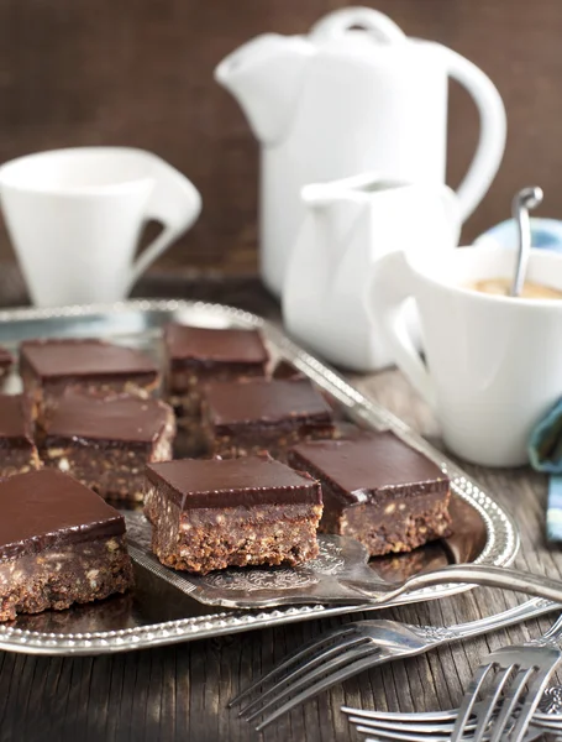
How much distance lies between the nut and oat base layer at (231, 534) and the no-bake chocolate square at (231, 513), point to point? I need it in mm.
The estimated distance from the no-bake chocolate square at (231, 513) to the nut and oat base layer at (231, 534) is 6 millimeters.

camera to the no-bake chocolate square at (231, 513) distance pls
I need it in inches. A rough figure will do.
The no-bake chocolate square at (231, 513) appears at a camera distance of 19 inches.

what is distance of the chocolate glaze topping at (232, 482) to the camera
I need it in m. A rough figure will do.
The z-distance from the camera to the chocolate glaze topping at (232, 482) is 0.47 meters.

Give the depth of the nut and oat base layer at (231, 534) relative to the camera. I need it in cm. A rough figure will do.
In this image, the depth of the nut and oat base layer at (231, 534) is roughly 47 centimeters.

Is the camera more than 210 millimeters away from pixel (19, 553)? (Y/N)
Y

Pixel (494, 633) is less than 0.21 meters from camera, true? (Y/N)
N

